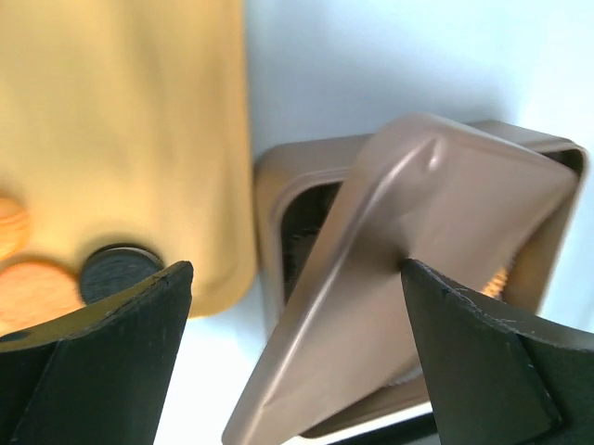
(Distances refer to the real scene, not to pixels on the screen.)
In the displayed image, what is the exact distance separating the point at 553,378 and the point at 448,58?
7.87 inches

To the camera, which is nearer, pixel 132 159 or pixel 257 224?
pixel 132 159

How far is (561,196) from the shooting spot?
7.94 inches

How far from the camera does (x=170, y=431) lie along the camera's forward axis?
0.277 meters

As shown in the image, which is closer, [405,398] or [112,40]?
[112,40]

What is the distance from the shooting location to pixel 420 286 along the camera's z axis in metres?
0.127

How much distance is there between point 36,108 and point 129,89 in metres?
0.040

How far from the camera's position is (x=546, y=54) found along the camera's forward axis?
22.9cm

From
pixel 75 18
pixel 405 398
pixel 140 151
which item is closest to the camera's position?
pixel 75 18

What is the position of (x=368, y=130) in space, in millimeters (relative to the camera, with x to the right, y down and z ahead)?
(40, -57, 216)

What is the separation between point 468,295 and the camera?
0.103 metres

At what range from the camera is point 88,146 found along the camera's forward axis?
172mm

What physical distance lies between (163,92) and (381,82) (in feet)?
0.387

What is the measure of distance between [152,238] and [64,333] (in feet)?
0.420

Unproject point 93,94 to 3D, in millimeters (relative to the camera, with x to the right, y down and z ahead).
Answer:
(-95, -60, 164)

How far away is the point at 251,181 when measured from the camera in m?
0.203

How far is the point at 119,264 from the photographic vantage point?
19.7 cm

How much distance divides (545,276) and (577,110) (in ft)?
0.404

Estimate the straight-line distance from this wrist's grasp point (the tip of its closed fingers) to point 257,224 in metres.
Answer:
0.068

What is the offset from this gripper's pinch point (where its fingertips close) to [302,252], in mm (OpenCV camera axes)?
(3, -1, 72)

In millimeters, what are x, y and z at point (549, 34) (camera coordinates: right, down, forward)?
(155, -119, 223)

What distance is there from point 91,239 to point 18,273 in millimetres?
41

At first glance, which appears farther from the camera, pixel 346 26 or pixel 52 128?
pixel 346 26

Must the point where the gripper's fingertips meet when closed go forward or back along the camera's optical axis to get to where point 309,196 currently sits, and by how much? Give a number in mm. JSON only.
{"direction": "forward", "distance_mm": 59}

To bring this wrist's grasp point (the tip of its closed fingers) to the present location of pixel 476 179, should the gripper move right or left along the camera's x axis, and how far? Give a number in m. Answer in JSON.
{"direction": "right", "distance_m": 0.071}

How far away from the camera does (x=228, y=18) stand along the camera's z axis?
0.547 feet

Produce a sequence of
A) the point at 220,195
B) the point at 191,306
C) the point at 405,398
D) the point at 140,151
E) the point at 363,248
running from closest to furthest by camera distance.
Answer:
1. the point at 363,248
2. the point at 140,151
3. the point at 220,195
4. the point at 191,306
5. the point at 405,398
